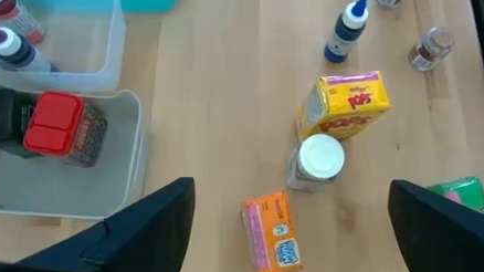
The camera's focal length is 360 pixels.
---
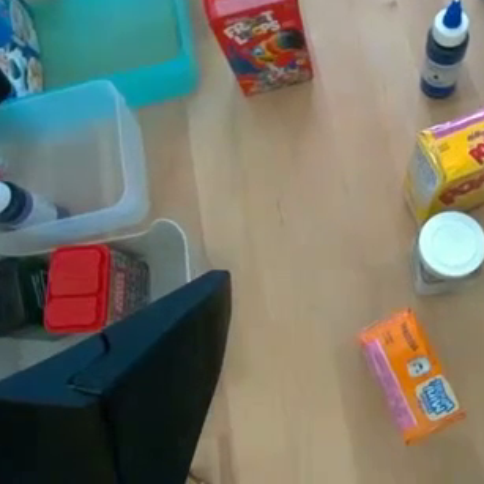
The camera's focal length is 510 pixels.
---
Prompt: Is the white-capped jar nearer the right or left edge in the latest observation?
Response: right

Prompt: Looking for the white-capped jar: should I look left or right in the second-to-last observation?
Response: right

